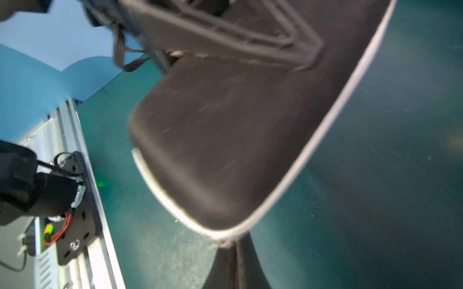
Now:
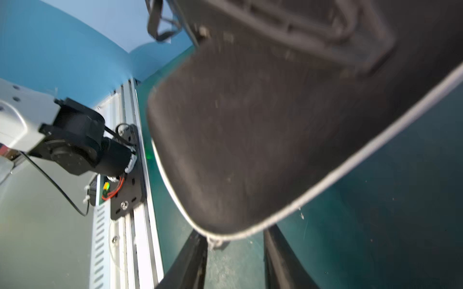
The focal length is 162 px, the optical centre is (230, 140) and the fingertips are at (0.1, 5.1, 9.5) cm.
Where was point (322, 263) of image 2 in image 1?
[277, 246]
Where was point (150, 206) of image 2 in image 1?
[107, 238]
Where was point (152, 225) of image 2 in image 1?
[111, 258]
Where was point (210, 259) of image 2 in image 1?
[178, 274]
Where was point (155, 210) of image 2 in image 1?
[113, 240]
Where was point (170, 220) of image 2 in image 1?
[132, 246]
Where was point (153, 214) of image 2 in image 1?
[112, 246]
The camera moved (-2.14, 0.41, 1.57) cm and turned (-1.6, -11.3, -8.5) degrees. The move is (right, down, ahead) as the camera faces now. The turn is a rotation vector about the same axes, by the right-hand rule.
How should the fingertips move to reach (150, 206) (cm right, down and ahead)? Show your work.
In image 1: (107, 238)
Lens distortion: small
Corrected for the turn = (107, 238) rotated by (1.6, 11.3, 8.5) degrees = (142, 206)
Parallax in x = 142 − 150 = -8 px, too small to triangulate
Depth ≈ 29.3 cm
Right of the camera ≈ -14.5 cm
Down from the camera ≈ 11.3 cm
From the fingertips = (right, down, depth) − fingertips = (-14.5, 11.3, 29.3) − (0.1, 5.1, 9.5) = (-14.6, 6.2, 19.8) cm
Between the fingers? no
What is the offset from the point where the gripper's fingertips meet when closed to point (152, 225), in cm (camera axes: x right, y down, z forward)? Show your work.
In image 1: (111, 258)
Lens distortion: small
Corrected for the turn = (111, 258) rotated by (1.6, 11.3, 8.5) degrees = (143, 224)
Parallax in x = 143 − 152 = -9 px, too small to triangulate
Depth ≈ 27.5 cm
Right of the camera ≈ -13.3 cm
Down from the camera ≈ 13.5 cm
From the fingertips = (right, down, depth) − fingertips = (-13.3, 13.5, 27.5) − (0.1, 5.1, 9.5) = (-13.4, 8.4, 18.0) cm
Between the fingers? no
